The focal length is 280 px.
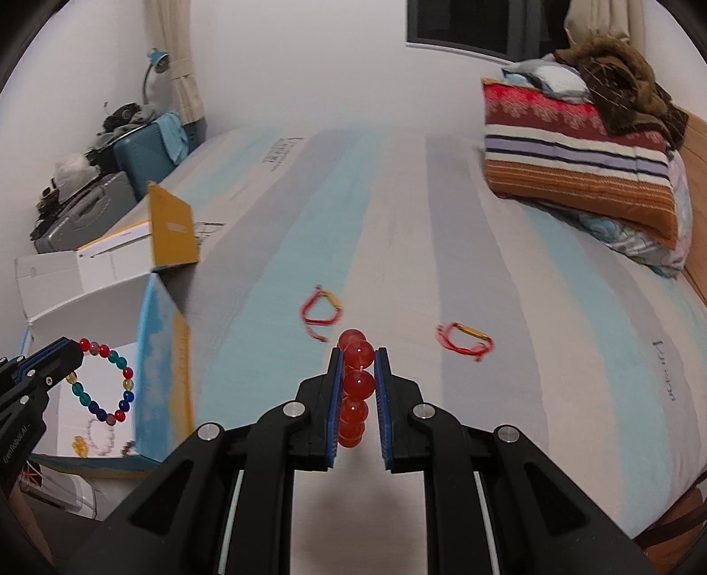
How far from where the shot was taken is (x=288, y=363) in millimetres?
334

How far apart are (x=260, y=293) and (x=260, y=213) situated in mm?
285

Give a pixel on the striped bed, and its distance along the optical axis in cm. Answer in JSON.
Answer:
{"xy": [556, 356], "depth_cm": 32.1}

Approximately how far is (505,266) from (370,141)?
0.719m

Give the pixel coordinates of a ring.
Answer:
[106, 385]

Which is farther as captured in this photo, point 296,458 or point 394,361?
point 394,361

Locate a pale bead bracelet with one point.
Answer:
[102, 439]

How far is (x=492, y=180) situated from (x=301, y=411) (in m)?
0.832

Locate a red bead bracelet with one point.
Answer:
(357, 385)

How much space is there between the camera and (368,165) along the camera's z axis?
800 mm

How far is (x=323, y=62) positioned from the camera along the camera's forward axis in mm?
846

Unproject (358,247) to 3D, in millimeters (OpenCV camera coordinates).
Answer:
(9, -75, 515)

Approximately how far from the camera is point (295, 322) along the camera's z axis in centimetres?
38.2

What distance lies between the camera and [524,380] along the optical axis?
0.302m

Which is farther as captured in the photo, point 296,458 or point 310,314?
point 310,314

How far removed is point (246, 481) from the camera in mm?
46

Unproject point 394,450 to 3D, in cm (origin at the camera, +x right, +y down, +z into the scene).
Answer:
(1.0, 4.2, 6.2)

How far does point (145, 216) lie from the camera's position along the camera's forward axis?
2.149ft

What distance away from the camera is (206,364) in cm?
32.9

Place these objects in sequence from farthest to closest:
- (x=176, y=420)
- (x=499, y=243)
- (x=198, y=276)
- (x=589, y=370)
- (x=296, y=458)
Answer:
1. (x=499, y=243)
2. (x=198, y=276)
3. (x=589, y=370)
4. (x=176, y=420)
5. (x=296, y=458)

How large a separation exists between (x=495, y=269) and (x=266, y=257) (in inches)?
16.89
